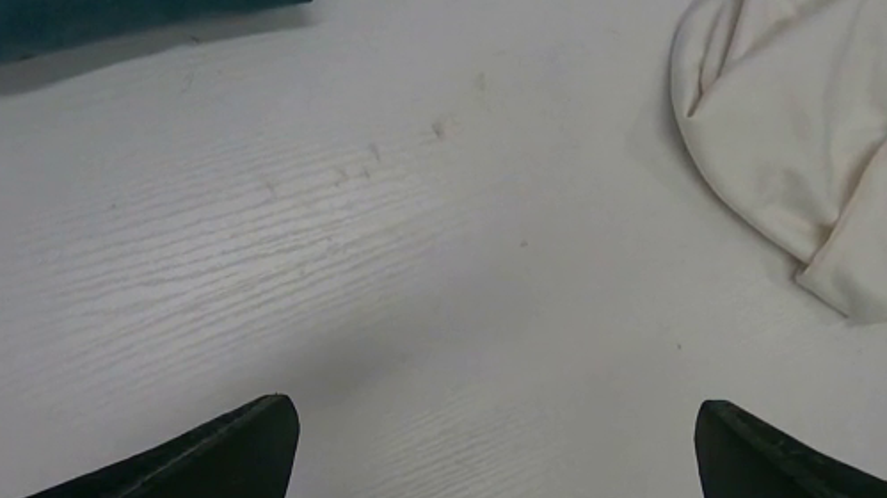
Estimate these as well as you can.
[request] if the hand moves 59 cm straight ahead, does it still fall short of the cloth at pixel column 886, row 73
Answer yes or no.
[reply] No
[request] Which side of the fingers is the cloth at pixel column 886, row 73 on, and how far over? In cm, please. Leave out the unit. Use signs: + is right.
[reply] +18.7
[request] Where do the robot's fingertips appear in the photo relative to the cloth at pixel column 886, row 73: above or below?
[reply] Below
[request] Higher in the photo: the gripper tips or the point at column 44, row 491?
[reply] The gripper tips
